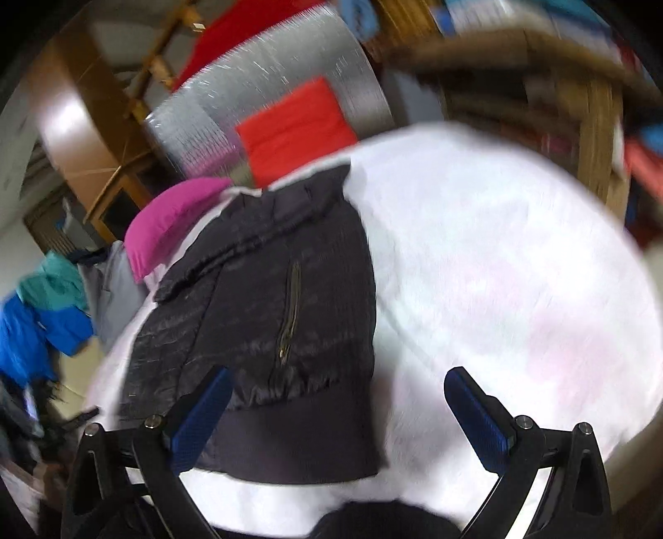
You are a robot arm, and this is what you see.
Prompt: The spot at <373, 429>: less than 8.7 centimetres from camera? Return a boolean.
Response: False

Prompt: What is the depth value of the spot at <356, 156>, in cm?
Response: Along the camera's viewing axis, the spot at <356, 156> is 63 centimetres out.

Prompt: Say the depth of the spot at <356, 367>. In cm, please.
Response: The spot at <356, 367> lies at roughly 20 centimetres from the camera.

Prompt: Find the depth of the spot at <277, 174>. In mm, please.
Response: Along the camera's viewing axis, the spot at <277, 174> is 792 millimetres out.

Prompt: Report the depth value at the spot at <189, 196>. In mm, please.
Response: The estimated depth of the spot at <189, 196> from the camera is 606 millimetres.

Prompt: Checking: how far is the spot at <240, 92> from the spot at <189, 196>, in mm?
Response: Between the spot at <240, 92> and the spot at <189, 196>, the distance is 534 millimetres.

